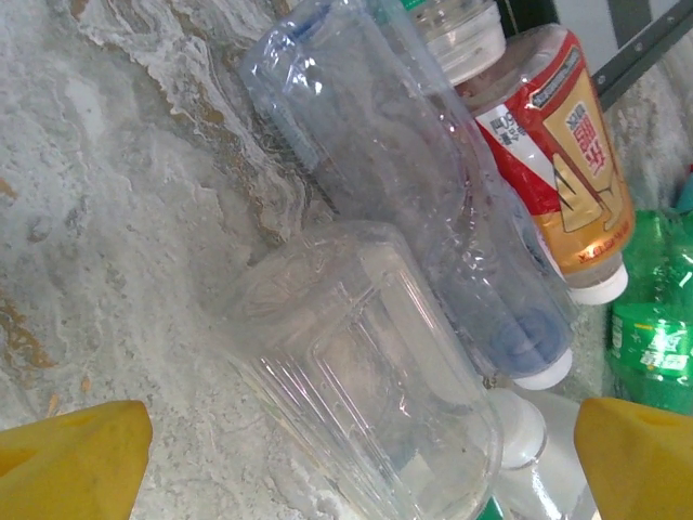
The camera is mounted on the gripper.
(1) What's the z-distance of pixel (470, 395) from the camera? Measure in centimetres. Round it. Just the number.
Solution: 14
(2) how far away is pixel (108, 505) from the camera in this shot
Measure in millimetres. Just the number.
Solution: 80
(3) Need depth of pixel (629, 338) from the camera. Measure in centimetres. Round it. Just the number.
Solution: 27
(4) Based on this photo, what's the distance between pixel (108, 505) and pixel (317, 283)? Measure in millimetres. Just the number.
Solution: 64
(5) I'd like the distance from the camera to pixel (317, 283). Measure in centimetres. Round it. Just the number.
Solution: 11
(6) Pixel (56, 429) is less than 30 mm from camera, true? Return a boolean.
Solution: False
